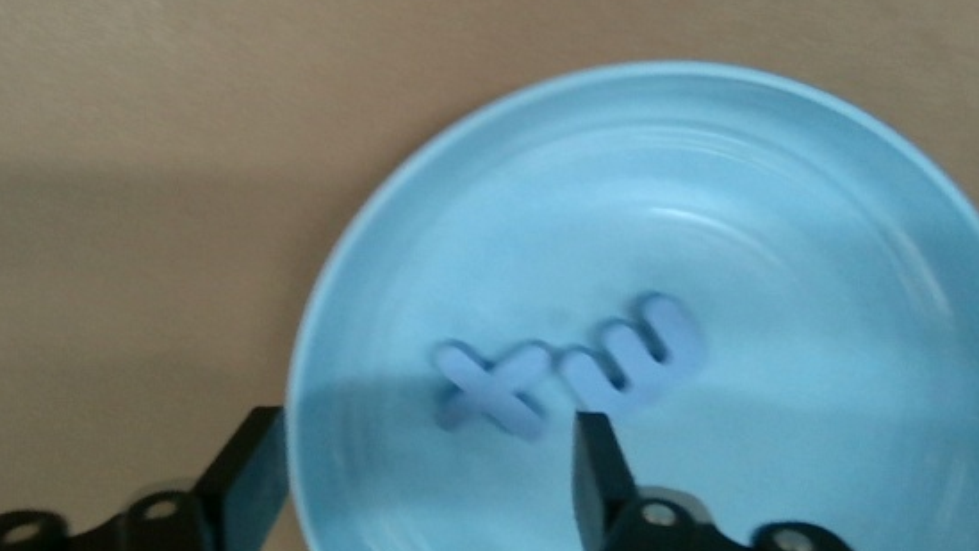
Q: Quick one: lateral offset from the jaws to the blue plate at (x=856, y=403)?
A: 12.2 centimetres right
Q: Is the blue plate still farther away than 2 centimetres along the line the tool tip is pointing?
A: Yes
